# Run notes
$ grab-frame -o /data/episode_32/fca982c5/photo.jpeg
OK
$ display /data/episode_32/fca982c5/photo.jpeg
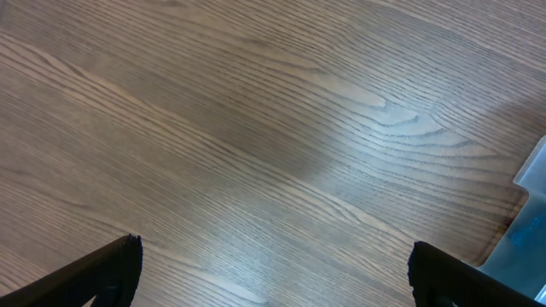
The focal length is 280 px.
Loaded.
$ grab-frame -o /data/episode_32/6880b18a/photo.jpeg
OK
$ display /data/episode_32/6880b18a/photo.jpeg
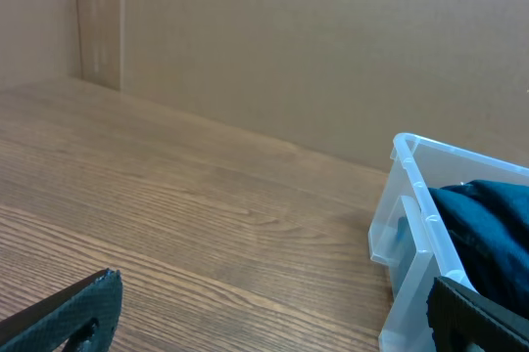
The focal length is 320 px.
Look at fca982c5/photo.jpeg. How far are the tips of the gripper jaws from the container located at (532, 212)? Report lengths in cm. 34.5 cm
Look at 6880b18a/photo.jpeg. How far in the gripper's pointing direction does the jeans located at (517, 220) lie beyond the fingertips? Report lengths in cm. 16.2 cm
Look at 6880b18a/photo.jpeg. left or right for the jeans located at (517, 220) right
